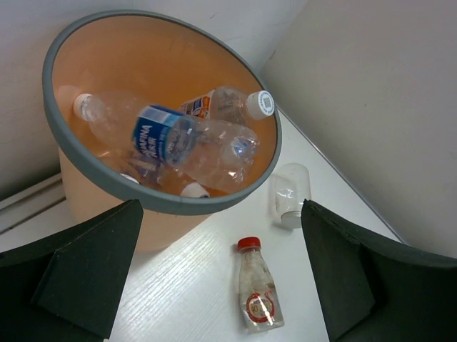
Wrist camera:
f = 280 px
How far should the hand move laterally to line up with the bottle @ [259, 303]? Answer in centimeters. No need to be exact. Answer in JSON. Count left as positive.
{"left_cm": -5}
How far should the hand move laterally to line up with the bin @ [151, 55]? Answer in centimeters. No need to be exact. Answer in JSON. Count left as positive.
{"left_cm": 9}
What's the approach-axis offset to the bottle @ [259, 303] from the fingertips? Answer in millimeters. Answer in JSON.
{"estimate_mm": 38}
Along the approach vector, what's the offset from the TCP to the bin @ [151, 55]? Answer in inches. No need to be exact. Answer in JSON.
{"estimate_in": 10}
